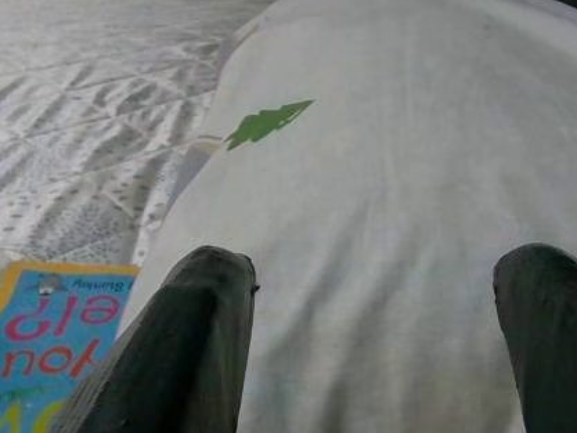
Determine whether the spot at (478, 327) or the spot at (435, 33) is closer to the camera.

The spot at (478, 327).

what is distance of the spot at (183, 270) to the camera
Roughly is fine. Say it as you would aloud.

Eighty-eight millimetres.

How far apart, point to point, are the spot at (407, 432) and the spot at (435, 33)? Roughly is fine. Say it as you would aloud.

Two hundred eighteen millimetres.

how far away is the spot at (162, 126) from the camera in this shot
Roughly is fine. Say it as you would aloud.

Six hundred fourteen millimetres.

